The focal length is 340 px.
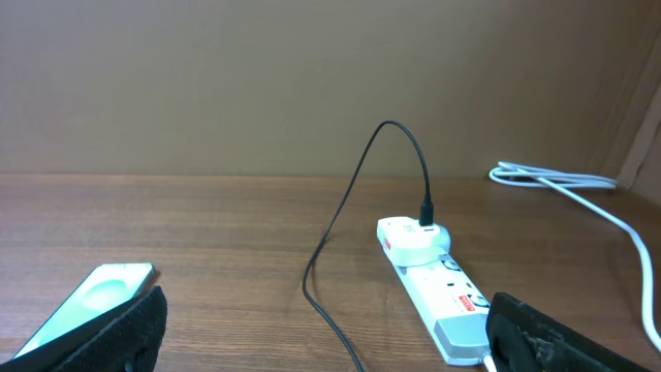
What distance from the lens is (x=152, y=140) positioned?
0.63m

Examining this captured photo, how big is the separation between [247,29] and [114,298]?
433 mm

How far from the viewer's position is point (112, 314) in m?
0.07

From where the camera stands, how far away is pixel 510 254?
428 millimetres

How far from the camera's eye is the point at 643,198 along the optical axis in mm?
575

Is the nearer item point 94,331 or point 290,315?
point 94,331

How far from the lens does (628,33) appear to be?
547 mm

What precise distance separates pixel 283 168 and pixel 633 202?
614 millimetres

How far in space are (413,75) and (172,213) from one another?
1.496ft

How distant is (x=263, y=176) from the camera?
0.65 m

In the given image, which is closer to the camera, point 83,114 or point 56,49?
point 56,49

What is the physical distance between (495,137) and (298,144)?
14.44 inches

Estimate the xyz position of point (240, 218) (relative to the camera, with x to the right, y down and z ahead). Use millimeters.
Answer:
(-131, 51, 507)

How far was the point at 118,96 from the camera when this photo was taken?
0.59 metres

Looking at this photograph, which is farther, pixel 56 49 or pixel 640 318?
pixel 56 49

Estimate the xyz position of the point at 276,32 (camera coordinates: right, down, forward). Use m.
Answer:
(-0.084, -0.250, 0.548)

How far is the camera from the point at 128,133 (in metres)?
0.62

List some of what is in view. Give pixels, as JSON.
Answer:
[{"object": "cable", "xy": [341, 208]}]
